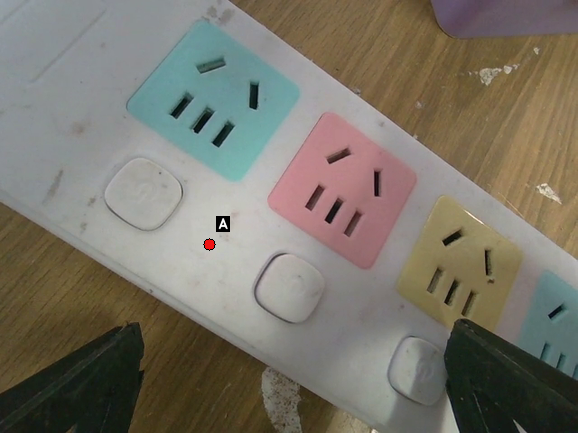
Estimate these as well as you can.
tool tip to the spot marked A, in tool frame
left: 2.0 centimeters; up: 3.0 centimeters; forward: 0.3 centimeters
